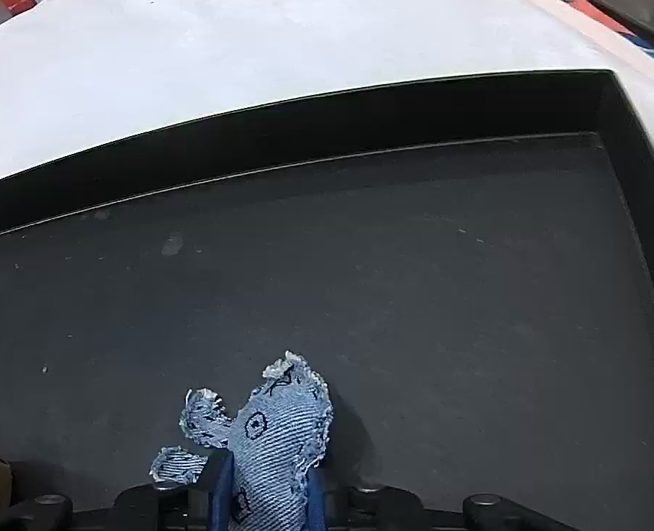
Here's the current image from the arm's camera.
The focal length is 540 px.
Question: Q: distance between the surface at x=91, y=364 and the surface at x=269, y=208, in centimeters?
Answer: Somewhere around 9.2 centimeters.

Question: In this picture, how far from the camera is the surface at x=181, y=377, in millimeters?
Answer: Approximately 179 millimeters.

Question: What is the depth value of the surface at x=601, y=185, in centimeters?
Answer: It's roughly 18.5 centimeters from the lens.

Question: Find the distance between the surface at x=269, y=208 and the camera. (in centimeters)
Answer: It's 20.9 centimeters away.

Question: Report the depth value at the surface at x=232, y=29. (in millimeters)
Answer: I'd say 306 millimeters.

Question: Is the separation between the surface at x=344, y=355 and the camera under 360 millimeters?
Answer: yes

